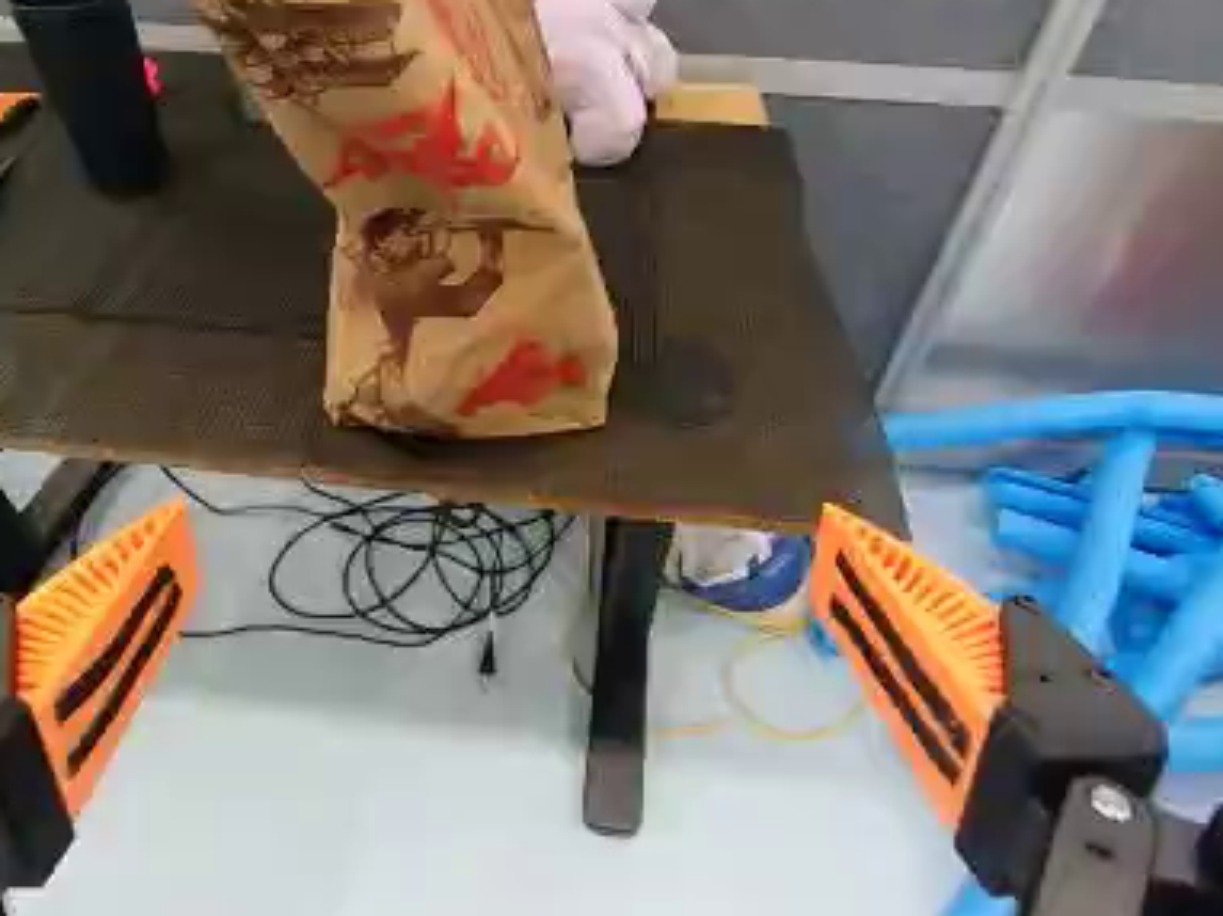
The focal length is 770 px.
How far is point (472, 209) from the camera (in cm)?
39.1
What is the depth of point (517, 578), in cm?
114.8
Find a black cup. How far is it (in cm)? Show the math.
Location: (75, 17)
Edge pixels: (51, 95), (143, 70)
Size in the image = √((143 - 51)² + (95 - 70)²) = 95 px
Real size ≈ 7.6 cm
Distance = focal length · real size / size in the image = 770 · 7.6 / 95 = 61.6 cm
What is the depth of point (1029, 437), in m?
1.11
